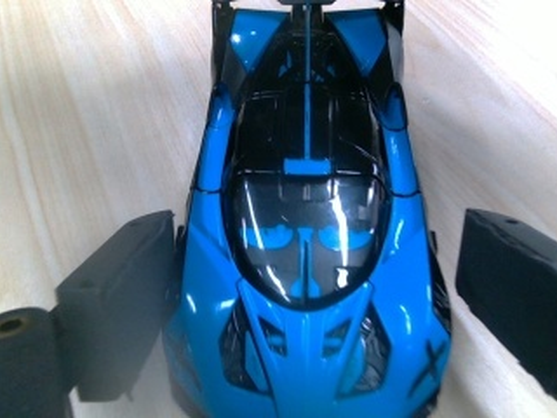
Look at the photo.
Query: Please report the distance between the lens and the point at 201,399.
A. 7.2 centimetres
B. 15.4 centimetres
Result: A
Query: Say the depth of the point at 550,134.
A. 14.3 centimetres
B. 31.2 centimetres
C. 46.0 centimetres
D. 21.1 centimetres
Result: A
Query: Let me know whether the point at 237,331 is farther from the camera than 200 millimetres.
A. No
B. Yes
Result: A
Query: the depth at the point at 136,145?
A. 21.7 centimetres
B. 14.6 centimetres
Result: B
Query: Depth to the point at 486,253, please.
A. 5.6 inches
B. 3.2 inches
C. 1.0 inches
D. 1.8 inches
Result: B
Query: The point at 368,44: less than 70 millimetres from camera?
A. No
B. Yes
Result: A
